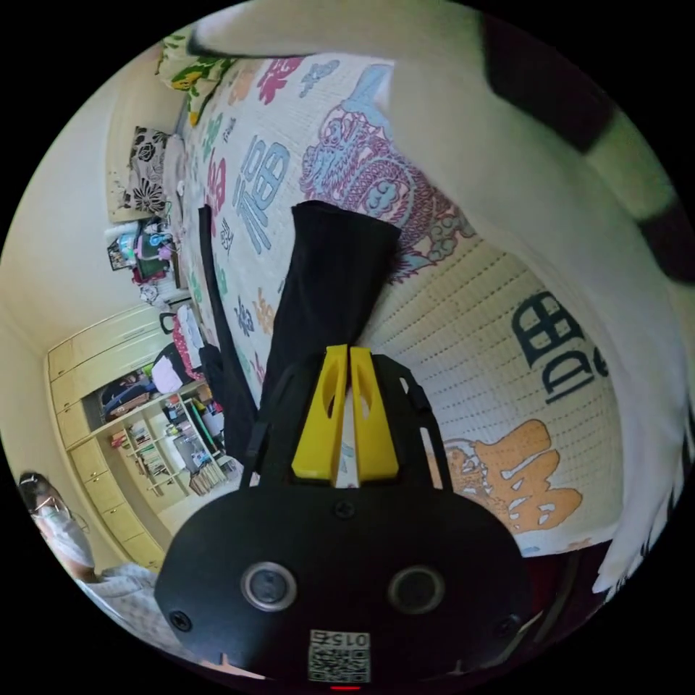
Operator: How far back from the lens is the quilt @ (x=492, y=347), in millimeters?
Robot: 102 millimeters
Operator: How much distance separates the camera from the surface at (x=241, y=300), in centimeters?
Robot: 31.7 centimeters
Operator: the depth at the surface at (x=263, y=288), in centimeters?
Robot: 24.9 centimeters
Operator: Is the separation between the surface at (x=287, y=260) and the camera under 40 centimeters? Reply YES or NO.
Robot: YES
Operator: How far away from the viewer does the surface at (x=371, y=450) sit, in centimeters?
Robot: 6.5 centimeters
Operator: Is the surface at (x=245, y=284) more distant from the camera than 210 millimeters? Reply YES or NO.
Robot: YES
